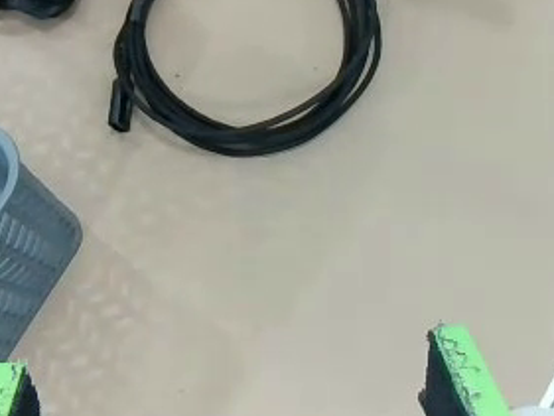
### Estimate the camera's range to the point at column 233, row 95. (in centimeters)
~43.6 cm

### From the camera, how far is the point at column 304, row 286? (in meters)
~0.407 m

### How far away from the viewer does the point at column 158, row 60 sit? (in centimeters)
~44.4 cm

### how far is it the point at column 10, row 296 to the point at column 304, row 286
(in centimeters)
~16.4 cm

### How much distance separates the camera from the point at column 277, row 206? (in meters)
~0.419 m

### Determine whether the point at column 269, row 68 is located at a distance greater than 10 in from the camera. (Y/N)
Y

